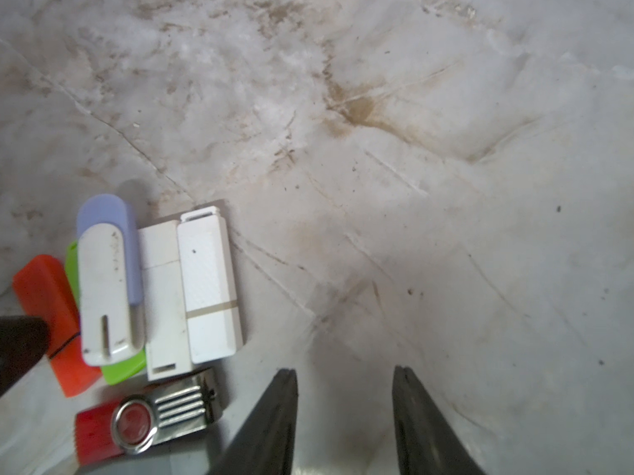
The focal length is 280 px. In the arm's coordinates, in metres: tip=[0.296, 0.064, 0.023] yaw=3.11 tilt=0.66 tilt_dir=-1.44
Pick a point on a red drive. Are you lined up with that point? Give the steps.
Red drive: pixel (127, 425)
Going straight down, the gripper lands at: (352, 371)
Offset right in the picture ≈ -0.081 m
Offset up in the picture ≈ -0.017 m
Picture right, in the arm's axes = (cos(yaw), sin(yaw)) = (cos(3.11), sin(3.11)) = (-1.000, 0.032)
Picture up, in the arm's axes = (-sin(yaw), cos(yaw)) = (-0.032, -1.000)
Move = offset right · picture right + offset up · picture up = -0.081 · (-1.000, 0.032) + (-0.017) · (-0.032, -1.000) = (0.082, 0.014) m
Target = tip + move = (0.296, 0.064) + (0.082, 0.014) = (0.378, 0.078) m
Length of the move = √(0.082² + 0.014²) = 0.083 m
Lined up (within 0.02 m)? 0.083 ≥ 0.02, so no
